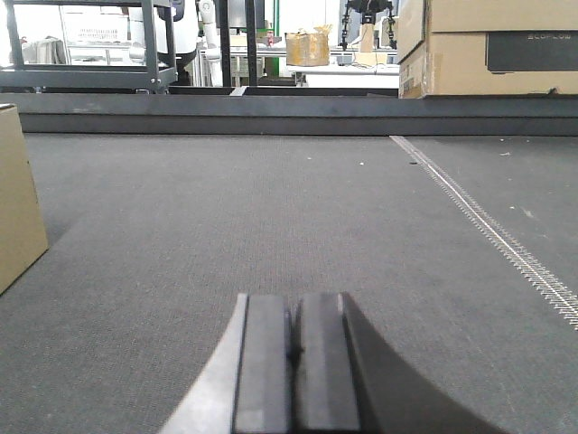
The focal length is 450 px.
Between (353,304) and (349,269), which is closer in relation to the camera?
(353,304)

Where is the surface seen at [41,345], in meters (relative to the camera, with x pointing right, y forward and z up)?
(-0.188, 0.341, -0.110)

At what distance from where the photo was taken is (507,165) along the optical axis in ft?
2.54

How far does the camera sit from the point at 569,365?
323 mm

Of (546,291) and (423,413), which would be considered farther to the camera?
(546,291)

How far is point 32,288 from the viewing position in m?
0.41

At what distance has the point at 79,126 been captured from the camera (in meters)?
1.00

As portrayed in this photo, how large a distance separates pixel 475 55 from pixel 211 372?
987mm

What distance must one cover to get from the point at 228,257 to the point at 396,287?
17.5cm

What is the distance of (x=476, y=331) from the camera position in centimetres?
36.0

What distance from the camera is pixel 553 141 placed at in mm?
923

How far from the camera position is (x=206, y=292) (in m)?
0.41

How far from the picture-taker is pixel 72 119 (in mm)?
995

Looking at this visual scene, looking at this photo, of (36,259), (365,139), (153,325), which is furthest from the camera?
(365,139)

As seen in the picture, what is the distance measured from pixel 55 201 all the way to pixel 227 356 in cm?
61.8

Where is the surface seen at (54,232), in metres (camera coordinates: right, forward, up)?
(-0.275, 0.527, -0.037)

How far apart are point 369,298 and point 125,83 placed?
1.50 metres

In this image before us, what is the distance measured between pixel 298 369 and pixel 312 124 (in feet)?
3.01

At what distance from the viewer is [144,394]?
29.6cm

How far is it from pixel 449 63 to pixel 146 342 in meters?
0.83

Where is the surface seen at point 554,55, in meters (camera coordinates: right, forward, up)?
(0.549, 0.923, 0.302)

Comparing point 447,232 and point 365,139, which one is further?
point 365,139

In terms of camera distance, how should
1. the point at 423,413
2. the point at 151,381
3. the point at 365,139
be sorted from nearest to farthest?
1. the point at 423,413
2. the point at 151,381
3. the point at 365,139
